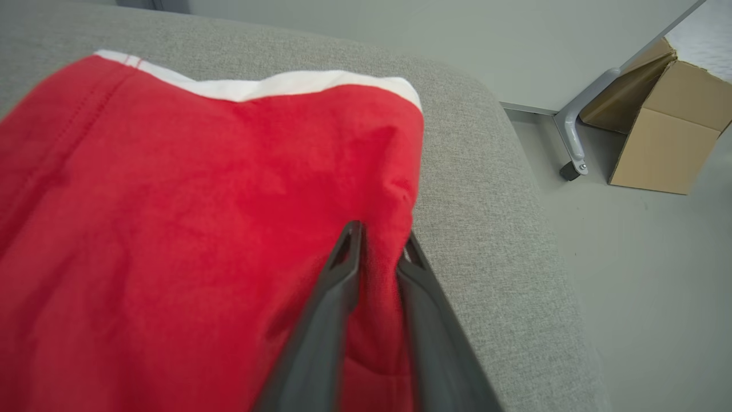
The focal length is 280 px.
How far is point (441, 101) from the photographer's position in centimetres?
20.0

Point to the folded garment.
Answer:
(200, 228)
